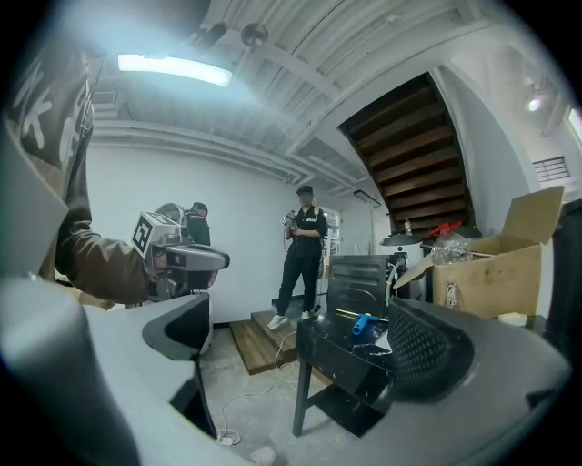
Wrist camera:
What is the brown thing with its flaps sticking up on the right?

It is an open cardboard box.

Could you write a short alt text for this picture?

A fisheye view of a white-walled workshop where a person in dark clothes and a cap stands near some wooden steps.

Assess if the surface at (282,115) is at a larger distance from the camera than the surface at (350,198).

No

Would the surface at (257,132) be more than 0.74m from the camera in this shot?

Yes

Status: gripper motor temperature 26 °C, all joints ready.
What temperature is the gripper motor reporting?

The gripper motor is reporting 26 °C.

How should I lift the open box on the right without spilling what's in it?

Support it from underneath, keeping it upright.

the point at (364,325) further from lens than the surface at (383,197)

No

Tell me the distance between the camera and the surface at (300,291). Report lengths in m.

2.52m

